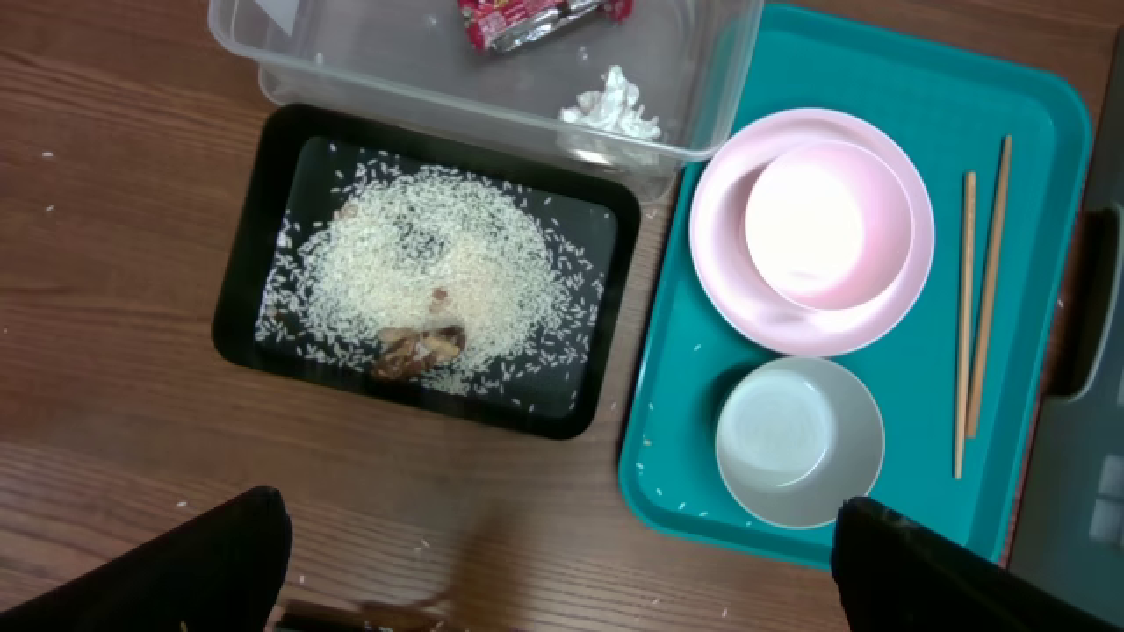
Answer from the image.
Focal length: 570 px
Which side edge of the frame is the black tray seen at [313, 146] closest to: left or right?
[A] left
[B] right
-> A
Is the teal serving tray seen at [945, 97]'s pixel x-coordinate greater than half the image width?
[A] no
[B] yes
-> B
